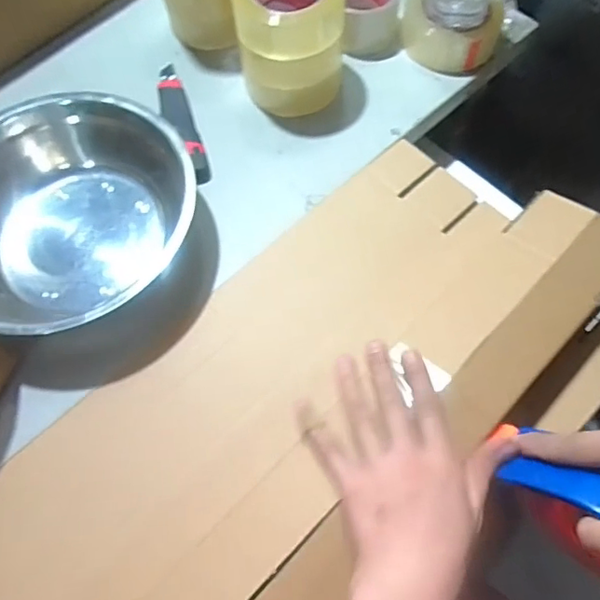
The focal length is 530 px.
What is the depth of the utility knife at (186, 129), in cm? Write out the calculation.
Edge pixels: (161, 69), (201, 185)
Real size parallel to the image plane ≈ 13.5 cm
Size in the image = √((201 - 161)² + (185 - 69)²) = 123 px
Distance from the camera = focal length × real size / size in the image = 530 × 13.5 / 123 = 58.2 cm
